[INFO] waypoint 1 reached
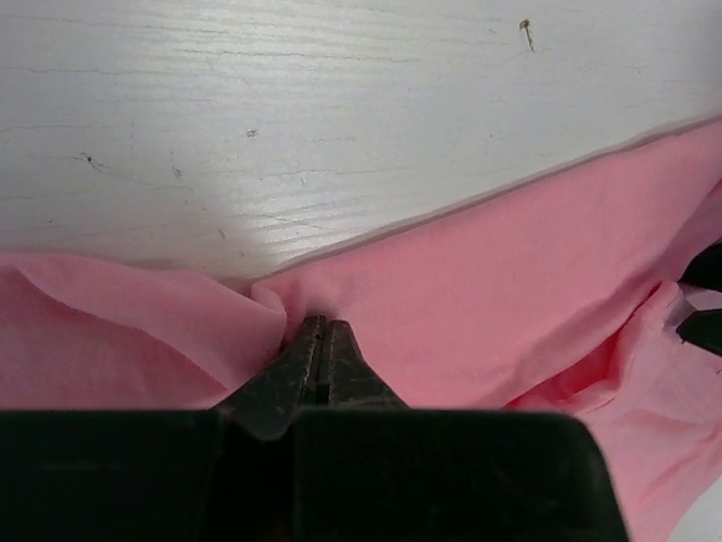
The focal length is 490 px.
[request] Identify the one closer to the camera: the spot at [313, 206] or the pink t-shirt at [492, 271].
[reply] the spot at [313, 206]
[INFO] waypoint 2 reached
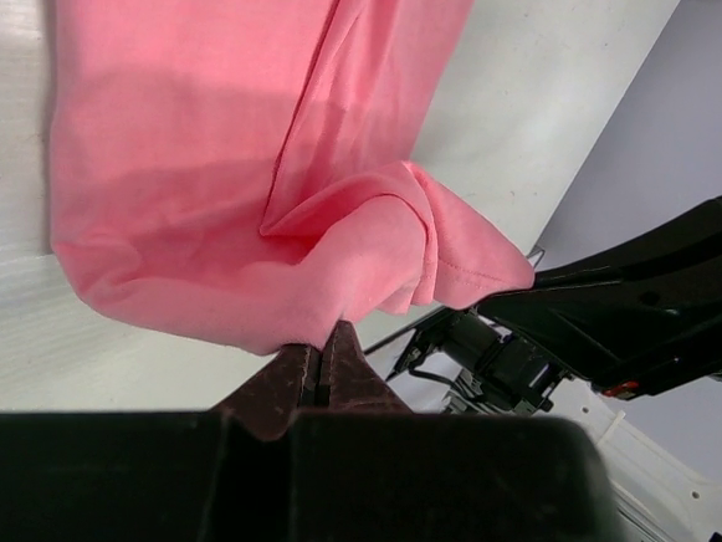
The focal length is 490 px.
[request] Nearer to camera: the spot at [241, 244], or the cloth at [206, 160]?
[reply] the cloth at [206, 160]
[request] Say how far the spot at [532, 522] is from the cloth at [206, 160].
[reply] ~0.183 meters
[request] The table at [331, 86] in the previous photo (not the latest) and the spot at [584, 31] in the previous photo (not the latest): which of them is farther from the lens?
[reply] the spot at [584, 31] in the previous photo (not the latest)
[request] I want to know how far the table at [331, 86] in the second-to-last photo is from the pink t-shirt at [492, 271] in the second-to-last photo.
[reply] ~0.089 meters
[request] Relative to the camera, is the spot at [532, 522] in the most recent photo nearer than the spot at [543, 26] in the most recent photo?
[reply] yes
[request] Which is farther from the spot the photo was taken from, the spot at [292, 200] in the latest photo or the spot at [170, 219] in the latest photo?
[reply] the spot at [292, 200] in the latest photo
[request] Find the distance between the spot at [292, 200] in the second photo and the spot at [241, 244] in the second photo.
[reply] ~0.034 meters
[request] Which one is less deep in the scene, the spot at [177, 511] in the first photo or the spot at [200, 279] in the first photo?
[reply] the spot at [177, 511] in the first photo
